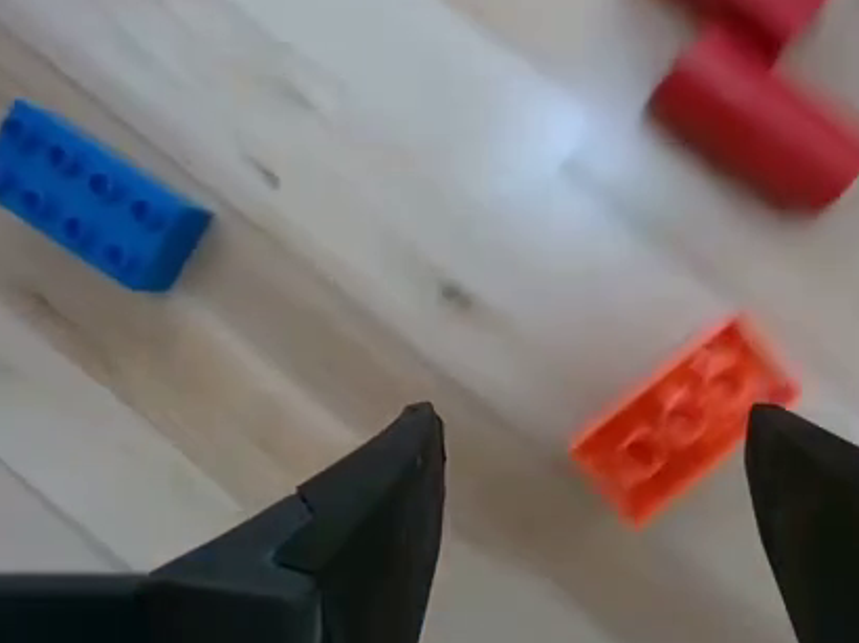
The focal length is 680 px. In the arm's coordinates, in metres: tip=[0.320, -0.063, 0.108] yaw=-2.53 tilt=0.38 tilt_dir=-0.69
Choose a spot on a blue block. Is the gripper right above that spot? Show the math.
Blue block: at (53, 174)
Spot straight below the gripper: (595, 384)
Gap right in the image ≈ -0.169 m
Gap up in the image ≈ 0.065 m
Image right, in the arm's axes = (cos(yaw), sin(yaw)) = (cos(-2.53), sin(-2.53)) = (-0.819, -0.574)
Image up, in the arm's axes = (-sin(yaw), cos(yaw)) = (0.574, -0.819)
Move = gap right · image right + gap up · image up = -0.169 · (-0.819, -0.574) + 0.065 · (0.574, -0.819) = (0.176, 0.044) m
Target = tip + move = (0.320, -0.063) + (0.176, 0.044) = (0.496, -0.019) m
Length of the move = √(0.176² + 0.044²) = 0.181 m
Lined up (within 0.02 m)? 0.181 ≥ 0.02, so no
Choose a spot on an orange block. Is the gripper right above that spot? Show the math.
Orange block: at (669, 434)
Spot straight below the gripper: (595, 384)
Gap right in the image ≈ 0.021 m
Gap up in the image ≈ -0.012 m
Image right, in the arm's axes = (cos(yaw), sin(yaw)) = (cos(-2.53), sin(-2.53)) = (-0.819, -0.574)
Image up, in the arm's axes = (-sin(yaw), cos(yaw)) = (0.574, -0.819)
Move = gap right · image right + gap up · image up = 0.021 · (-0.819, -0.574) + (-0.012) · (0.574, -0.819) = (-0.024, -0.002) m
Target = tip + move = (0.320, -0.063) + (-0.024, -0.002) = (0.296, -0.065) m
Length of the move = √((-0.024)² + (-0.002)²) = 0.024 m
Lined up (within 0.02 m)? 0.024 ≥ 0.02, so no
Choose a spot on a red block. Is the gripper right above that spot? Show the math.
Red block: at (765, 130)
Spot straight below the gripper: (595, 384)
Gap right in the image ≈ 0.047 m
Gap up in the image ≈ 0.074 m
Image right, in the arm's axes = (cos(yaw), sin(yaw)) = (cos(-2.53), sin(-2.53)) = (-0.819, -0.574)
Image up, in the arm's axes = (-sin(yaw), cos(yaw)) = (0.574, -0.819)
Move = gap right · image right + gap up · image up = 0.047 · (-0.819, -0.574) + 0.074 · (0.574, -0.819) = (0.004, -0.088) m
Target = tip + move = (0.320, -0.063) + (0.004, -0.088) = (0.324, -0.151) m
Length of the move = √(0.004² + (-0.088)²) = 0.088 m
Lined up (within 0.02 m)? 0.088 ≥ 0.02, so no
